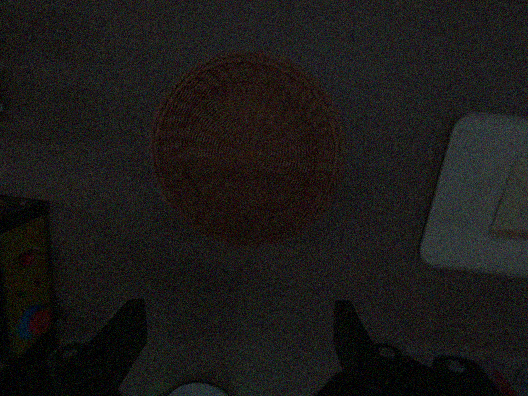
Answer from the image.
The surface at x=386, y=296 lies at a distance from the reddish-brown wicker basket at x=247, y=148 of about 37.9 cm.
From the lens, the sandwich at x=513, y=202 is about 54.2 cm away.
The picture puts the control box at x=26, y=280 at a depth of 53.6 cm.
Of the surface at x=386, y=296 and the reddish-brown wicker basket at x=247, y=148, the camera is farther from the surface at x=386, y=296.
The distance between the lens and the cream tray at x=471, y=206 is 54.6 cm.
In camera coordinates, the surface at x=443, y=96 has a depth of 49.9 cm.
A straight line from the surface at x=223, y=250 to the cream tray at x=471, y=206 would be 43.8 cm long.
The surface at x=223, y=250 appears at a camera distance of 58.7 cm.
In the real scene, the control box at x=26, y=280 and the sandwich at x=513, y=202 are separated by 83.7 cm, point to point.
